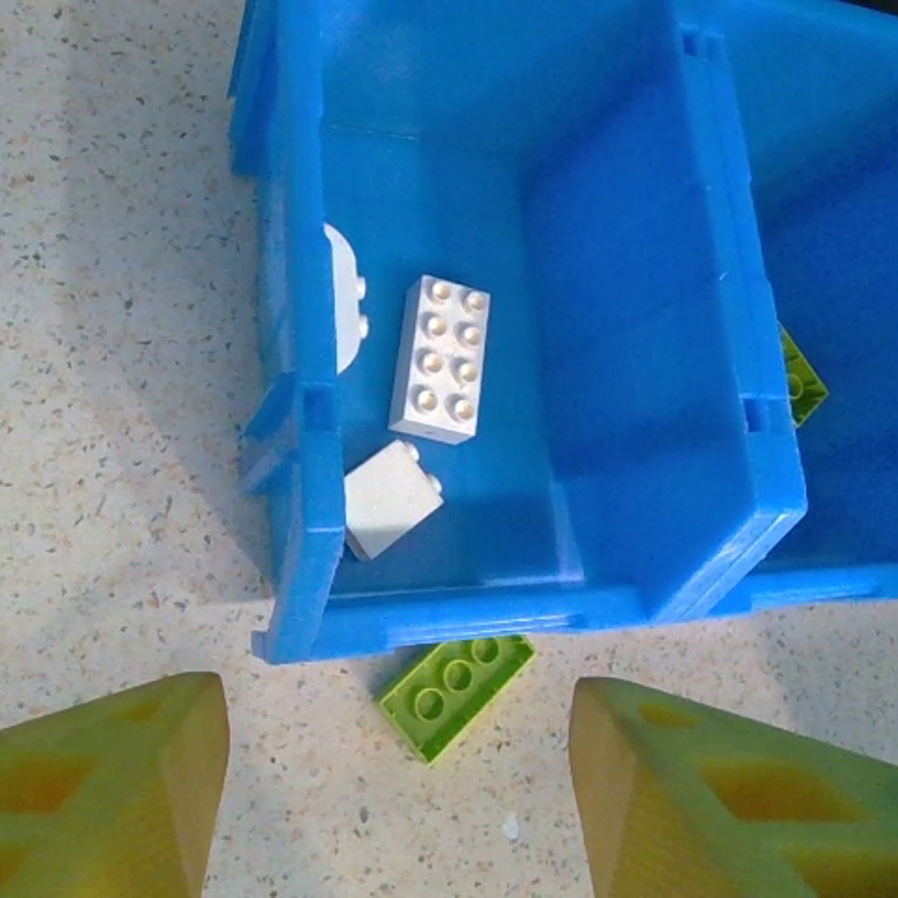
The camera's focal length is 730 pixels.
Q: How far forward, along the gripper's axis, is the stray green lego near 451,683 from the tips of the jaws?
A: Roughly 14.7 centimetres.
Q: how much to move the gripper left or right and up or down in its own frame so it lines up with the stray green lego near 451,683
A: 2.2 centimetres right / 14.1 centimetres down.
